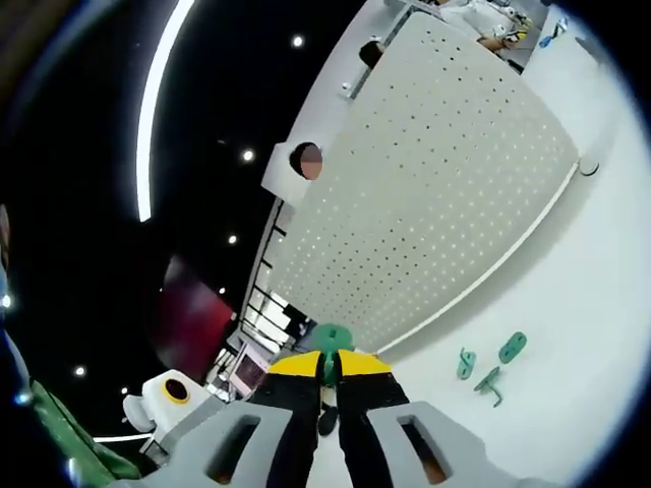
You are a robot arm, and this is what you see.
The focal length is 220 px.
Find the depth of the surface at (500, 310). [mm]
About 244 mm from the camera.
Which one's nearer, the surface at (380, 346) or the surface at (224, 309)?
Closer: the surface at (380, 346)
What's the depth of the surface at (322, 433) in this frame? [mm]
About 417 mm from the camera.
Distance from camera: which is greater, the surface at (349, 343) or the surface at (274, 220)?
The surface at (274, 220) is the farther one.
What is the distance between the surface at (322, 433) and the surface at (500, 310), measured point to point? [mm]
Straight line: 512 mm.
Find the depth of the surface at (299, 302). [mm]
Approximately 561 mm.
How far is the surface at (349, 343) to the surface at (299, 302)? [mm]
About 455 mm apart.
